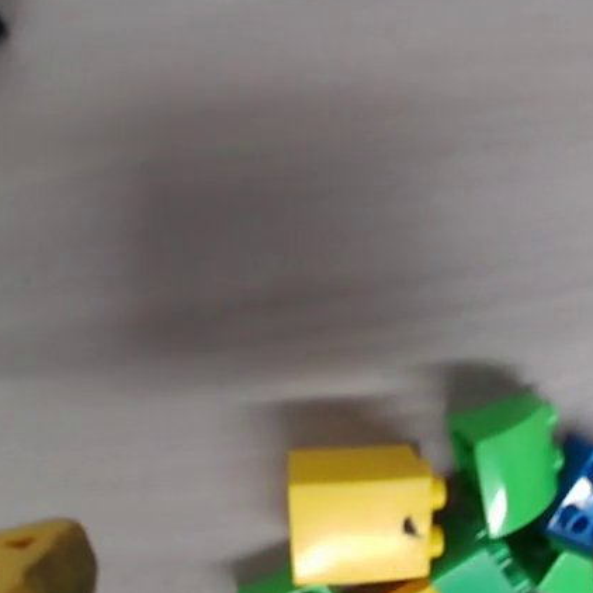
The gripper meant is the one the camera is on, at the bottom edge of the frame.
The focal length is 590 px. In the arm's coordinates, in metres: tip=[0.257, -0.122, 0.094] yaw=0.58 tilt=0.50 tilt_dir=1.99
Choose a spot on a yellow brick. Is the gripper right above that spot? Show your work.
Yellow brick: at (359, 515)
Spot straight below the gripper: (317, 454)
Gap right in the picture ~ 0.010 m
Gap up in the picture ~ -0.014 m
Picture right, in the arm's axes = (cos(yaw), sin(yaw)) = (cos(0.58), sin(0.58)) = (0.836, 0.548)
Picture up, in the arm's axes = (-sin(yaw), cos(yaw)) = (-0.548, 0.836)
Move = gap right * picture right + gap up * picture up = 0.010 * (0.836, 0.548) + (-0.014) * (-0.548, 0.836) = (0.016, -0.006) m
New position = tip + move = (0.257, -0.122) + (0.016, -0.006) = (0.273, -0.128) m
Length of the move = sqrt(0.016**2 + (-0.006)**2) = 0.017 m
Lined up (within 0.02 m)? 0.017 < 0.02, so yes
